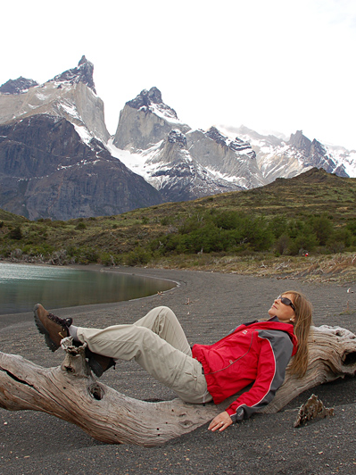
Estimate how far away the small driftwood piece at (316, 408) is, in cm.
287.3
